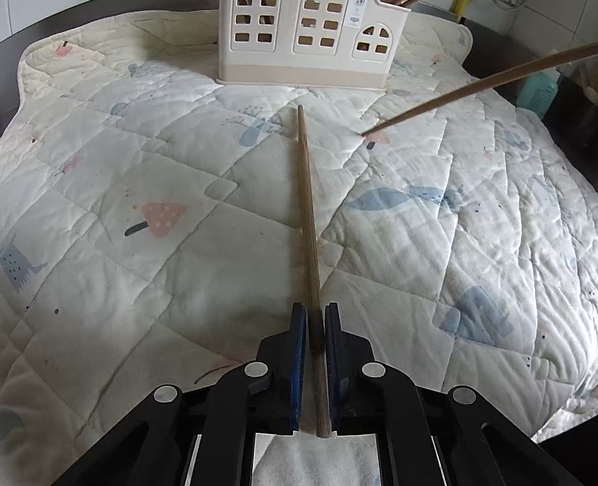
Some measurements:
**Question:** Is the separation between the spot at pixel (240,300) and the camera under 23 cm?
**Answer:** Yes.

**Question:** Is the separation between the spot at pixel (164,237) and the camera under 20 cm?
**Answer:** Yes.

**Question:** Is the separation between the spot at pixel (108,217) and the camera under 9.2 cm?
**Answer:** No.

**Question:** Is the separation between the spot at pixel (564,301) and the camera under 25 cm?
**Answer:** Yes.

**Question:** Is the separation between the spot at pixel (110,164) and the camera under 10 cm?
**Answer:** No.

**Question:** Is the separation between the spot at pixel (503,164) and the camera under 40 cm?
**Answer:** Yes.

